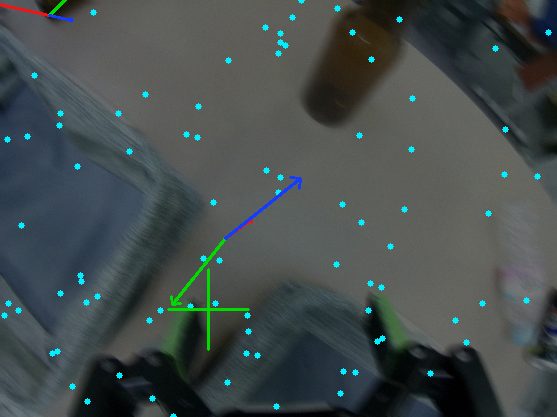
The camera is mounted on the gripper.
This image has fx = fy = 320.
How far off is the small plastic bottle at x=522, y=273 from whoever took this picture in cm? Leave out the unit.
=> 27
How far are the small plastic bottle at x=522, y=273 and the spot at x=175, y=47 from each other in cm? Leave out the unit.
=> 45
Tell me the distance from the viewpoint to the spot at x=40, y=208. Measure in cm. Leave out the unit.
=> 24
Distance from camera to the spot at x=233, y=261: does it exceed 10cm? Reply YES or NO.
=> YES
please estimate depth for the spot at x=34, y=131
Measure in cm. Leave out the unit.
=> 24
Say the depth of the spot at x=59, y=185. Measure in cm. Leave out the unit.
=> 24
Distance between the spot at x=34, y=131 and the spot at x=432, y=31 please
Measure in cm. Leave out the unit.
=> 187
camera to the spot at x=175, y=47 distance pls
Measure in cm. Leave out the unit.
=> 28
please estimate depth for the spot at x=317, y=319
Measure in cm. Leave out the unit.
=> 25
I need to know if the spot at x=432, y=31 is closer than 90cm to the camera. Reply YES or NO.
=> NO
